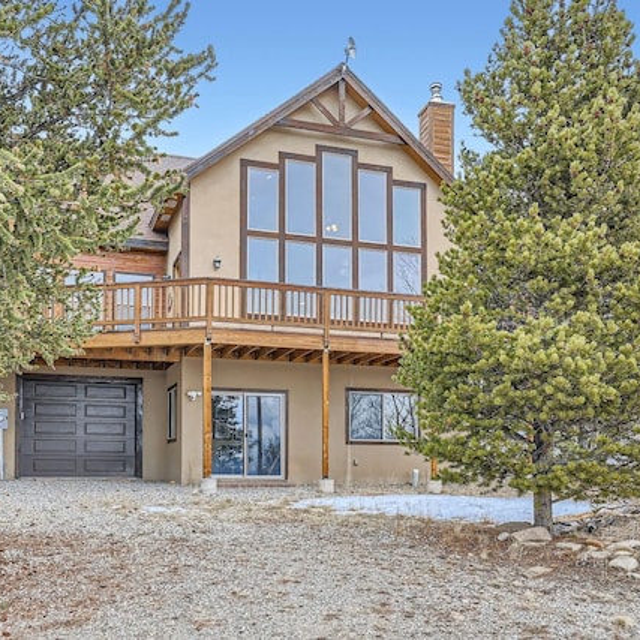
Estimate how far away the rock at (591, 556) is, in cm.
643.4
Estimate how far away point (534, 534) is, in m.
7.133
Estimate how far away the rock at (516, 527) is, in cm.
780.9
